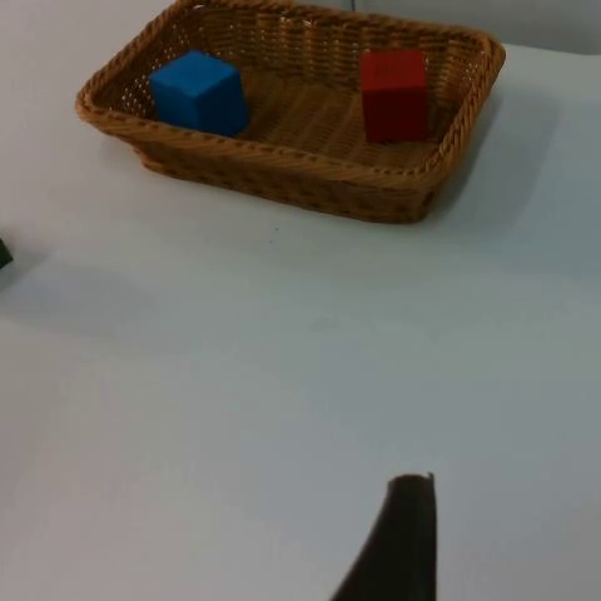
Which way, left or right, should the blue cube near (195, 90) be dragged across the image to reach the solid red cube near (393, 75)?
Right
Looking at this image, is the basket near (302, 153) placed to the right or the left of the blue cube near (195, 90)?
Right
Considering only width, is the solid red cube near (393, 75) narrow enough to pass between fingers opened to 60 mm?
Yep
